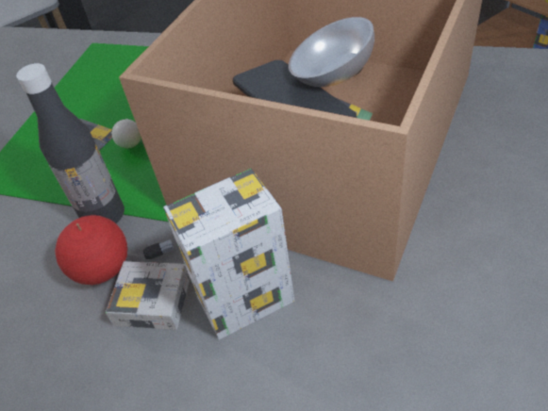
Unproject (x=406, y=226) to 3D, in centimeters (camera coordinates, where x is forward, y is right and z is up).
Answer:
(61.5, 14.5, -2.3)

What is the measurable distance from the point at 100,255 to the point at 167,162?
0.430ft

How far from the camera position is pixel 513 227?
2.185ft

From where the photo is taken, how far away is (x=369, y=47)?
593mm

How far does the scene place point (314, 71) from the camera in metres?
0.660

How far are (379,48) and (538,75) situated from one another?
0.239 m

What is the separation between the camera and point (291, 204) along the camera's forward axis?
60.4 centimetres

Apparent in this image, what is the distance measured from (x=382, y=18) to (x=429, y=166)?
284 mm

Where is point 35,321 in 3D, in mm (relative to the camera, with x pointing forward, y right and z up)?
(647, -280, -137)

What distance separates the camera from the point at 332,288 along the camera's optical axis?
0.635 m

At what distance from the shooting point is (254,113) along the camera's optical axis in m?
0.525

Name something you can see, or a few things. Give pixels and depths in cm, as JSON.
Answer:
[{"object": "bowl", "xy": [333, 53], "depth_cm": 66.5}, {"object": "box", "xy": [149, 295], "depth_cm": 61.8}, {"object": "bottle", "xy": [70, 150], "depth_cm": 62.5}, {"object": "ball", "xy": [125, 134], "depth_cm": 80.0}]

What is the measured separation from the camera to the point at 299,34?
92.2 centimetres

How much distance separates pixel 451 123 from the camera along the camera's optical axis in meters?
0.797

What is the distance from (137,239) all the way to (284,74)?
0.921 feet

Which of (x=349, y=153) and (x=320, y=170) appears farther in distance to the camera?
(x=320, y=170)
